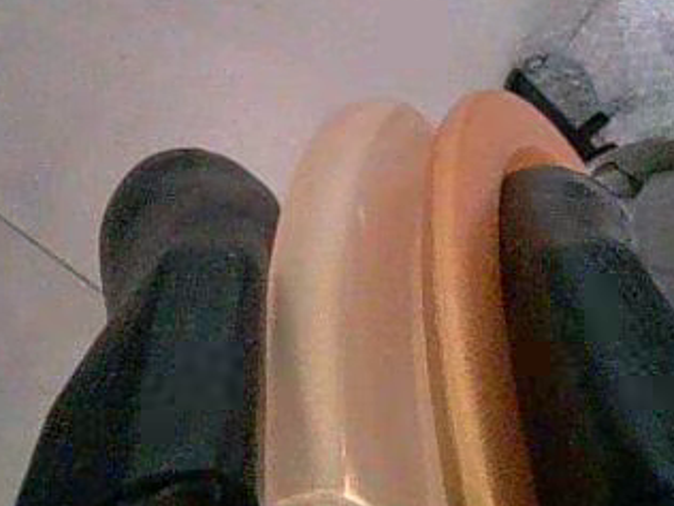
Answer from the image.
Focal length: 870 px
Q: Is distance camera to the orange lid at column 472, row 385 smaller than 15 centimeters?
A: Yes.
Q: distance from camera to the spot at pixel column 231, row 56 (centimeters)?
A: Depth: 66 centimeters.
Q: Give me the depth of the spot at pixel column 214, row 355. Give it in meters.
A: I'd estimate 0.07 meters.
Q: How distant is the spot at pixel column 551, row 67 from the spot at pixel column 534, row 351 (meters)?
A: About 0.56 meters apart.
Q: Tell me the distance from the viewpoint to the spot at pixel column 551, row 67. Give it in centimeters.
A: About 60 centimeters from the camera.
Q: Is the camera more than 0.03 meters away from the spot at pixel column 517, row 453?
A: Yes.
